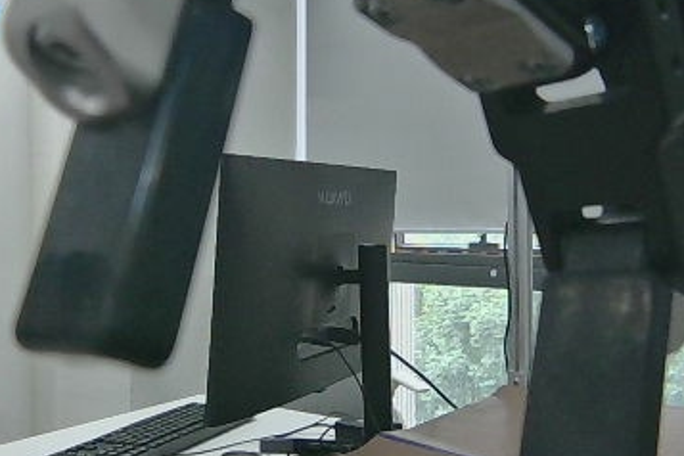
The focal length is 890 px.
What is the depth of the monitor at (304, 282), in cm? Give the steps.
Real span ≈ 31.6 cm
Opposite edges: (299, 397), (311, 164)
Apparent span = sqrt((311 - 299)^2 + (397 - 164)^2) = 233 px
Distance = focal length * real span / apparent span = 890 * 31.6 / 233 = 120.7 cm
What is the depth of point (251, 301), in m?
1.088
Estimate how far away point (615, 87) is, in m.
0.162
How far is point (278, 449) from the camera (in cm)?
128.8
